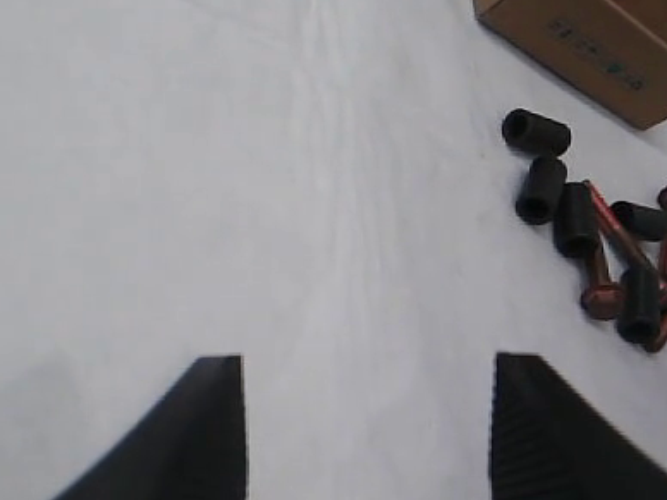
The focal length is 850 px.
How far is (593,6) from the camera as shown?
433mm

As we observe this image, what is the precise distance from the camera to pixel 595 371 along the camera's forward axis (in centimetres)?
37.0

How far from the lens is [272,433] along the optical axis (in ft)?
0.81

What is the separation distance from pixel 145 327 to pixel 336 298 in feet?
0.24

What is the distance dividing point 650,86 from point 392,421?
300 mm

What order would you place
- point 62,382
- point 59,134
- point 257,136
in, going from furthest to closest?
point 257,136, point 59,134, point 62,382

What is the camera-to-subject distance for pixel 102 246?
238 millimetres

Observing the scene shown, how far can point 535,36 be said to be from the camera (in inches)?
17.79

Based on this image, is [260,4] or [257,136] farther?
[260,4]

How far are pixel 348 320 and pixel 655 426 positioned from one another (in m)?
0.17

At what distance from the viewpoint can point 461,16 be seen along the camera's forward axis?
0.44m

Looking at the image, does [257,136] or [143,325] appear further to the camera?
[257,136]

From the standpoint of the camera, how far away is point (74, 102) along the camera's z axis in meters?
0.25

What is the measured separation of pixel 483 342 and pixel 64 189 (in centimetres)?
16.9

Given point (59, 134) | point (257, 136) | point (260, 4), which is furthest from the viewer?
point (260, 4)

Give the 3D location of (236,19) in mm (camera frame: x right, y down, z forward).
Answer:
(-37, -88, 319)

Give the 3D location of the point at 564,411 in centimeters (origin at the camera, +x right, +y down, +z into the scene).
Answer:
(2.6, 1.8, 9.8)

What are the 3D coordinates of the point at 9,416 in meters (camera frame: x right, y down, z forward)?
(-0.074, 0.038, 0.202)

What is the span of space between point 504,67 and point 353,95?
131 millimetres

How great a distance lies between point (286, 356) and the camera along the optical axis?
0.26 meters

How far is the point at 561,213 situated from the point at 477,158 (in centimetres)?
5.1

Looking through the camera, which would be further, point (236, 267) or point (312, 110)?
point (312, 110)

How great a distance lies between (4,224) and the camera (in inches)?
8.73
